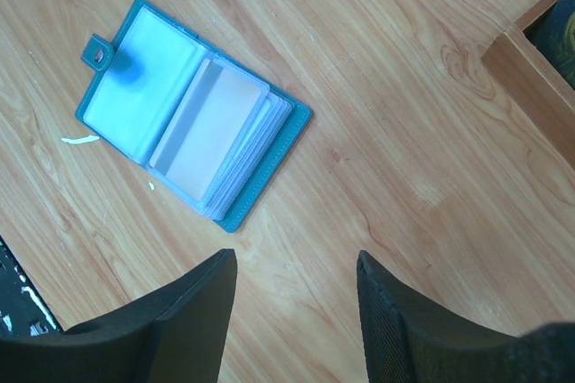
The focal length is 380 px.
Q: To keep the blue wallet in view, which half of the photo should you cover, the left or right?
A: right
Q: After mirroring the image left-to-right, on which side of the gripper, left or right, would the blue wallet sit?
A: right
